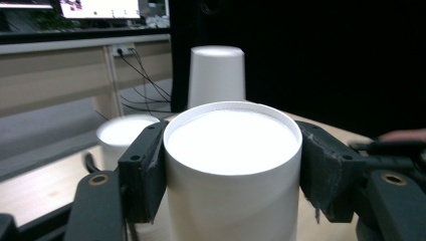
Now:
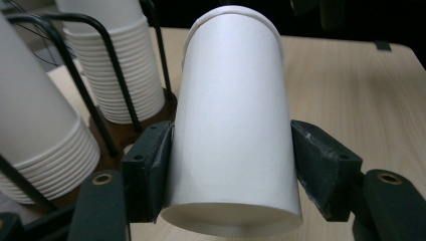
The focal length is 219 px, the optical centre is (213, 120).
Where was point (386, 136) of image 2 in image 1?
out of view
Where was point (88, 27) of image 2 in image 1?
hidden
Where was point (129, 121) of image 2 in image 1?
hidden
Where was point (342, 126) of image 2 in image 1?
out of view
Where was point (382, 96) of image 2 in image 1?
out of view
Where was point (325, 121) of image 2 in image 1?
out of view
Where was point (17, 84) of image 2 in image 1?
hidden
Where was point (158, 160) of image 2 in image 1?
on the gripper
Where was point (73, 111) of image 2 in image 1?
hidden
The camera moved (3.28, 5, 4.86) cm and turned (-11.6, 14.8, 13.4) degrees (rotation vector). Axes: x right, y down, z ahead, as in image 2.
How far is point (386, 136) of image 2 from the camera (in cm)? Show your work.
Same point in image 1: out of view, so can't triangulate
Depth by eye ≈ 22.7 cm
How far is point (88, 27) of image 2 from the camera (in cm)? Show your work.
Same point in image 1: hidden, so can't triangulate
Depth by eye ≈ 17.8 cm
